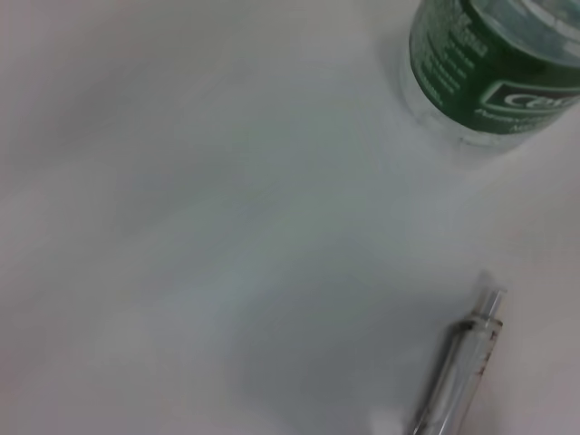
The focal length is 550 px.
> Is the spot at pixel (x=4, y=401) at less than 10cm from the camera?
No
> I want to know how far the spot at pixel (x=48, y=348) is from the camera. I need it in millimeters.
The spot at pixel (x=48, y=348) sits about 192mm away.
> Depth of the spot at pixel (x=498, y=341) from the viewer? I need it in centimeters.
Looks like 19.1cm.
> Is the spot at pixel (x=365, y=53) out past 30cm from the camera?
No
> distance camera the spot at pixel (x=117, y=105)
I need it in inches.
The depth is 8.0in.
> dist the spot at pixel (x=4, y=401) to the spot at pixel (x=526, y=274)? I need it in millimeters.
Roughly 186mm in a straight line.
